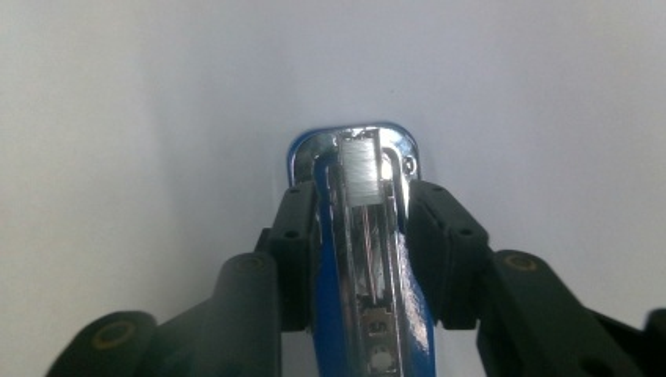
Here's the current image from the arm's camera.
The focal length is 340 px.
**Question:** what is distance of the point at (88, 93) to the camera
**Answer:** I'd say 15.3 cm.

**Question:** Given 20 cm, is the point at (318, 347) nearer the camera than that?
**Answer:** yep

**Question:** Give me the range from the camera to the point at (633, 261).
**Answer:** It's about 15.7 cm away.

**Question:** Guess how far the point at (203, 264) is from the lens.
**Answer:** The camera is 15.4 cm from the point at (203, 264).

